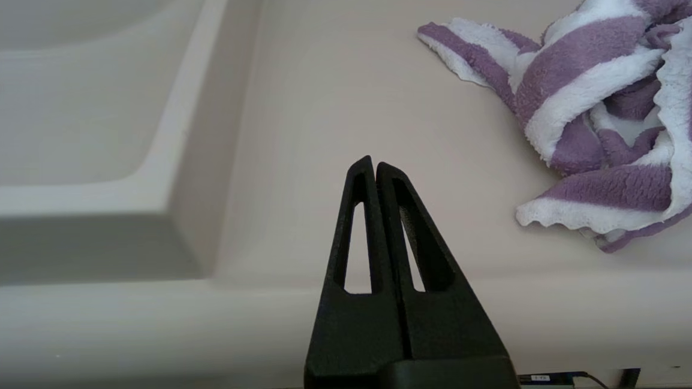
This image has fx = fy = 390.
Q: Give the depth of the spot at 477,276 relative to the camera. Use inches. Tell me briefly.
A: Depth: 7.9 inches.
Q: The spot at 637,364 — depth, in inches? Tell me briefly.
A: The depth is 7.7 inches.
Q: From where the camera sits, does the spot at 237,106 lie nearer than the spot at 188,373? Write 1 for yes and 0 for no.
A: 0
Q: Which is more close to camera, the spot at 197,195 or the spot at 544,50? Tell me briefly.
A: Pretty sure it's the spot at 197,195.
